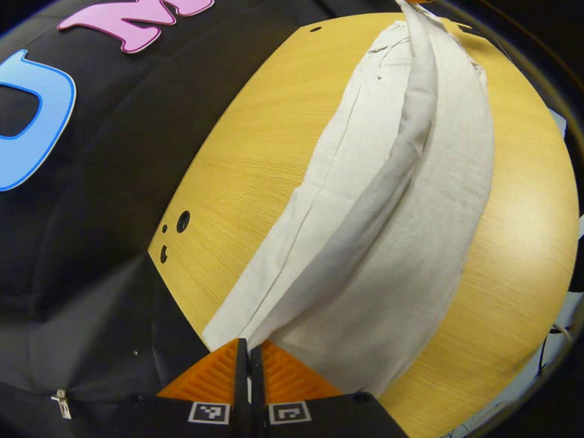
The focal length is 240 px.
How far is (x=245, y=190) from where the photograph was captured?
0.39 meters

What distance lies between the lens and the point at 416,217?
7.35 inches

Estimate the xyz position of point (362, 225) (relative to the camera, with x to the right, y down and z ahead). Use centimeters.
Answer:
(5.9, 0.5, 19.2)

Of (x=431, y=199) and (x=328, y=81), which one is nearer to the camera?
(x=431, y=199)

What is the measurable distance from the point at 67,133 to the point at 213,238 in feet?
1.25

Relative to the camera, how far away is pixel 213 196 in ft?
1.45

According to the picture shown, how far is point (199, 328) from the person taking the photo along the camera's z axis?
0.30 meters

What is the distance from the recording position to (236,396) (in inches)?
2.63

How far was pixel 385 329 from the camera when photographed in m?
0.16

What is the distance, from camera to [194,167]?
0.56 meters

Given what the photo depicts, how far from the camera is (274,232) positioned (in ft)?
0.94

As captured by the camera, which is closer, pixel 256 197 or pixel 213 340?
pixel 213 340

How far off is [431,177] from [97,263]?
649mm

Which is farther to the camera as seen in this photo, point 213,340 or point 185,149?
point 185,149

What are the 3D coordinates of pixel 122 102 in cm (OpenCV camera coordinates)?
(-33.7, -29.6, 34.2)

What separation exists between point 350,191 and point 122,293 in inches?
22.61

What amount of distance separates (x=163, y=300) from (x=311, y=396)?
60.9 centimetres

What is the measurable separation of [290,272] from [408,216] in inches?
5.53

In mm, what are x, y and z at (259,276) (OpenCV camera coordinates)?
(-39, 80, 276)

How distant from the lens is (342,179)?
262mm

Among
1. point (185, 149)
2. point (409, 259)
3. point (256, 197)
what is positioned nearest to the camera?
point (409, 259)

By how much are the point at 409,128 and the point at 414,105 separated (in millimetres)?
48

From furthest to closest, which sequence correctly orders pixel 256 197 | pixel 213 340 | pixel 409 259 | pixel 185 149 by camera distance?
pixel 185 149 → pixel 256 197 → pixel 213 340 → pixel 409 259
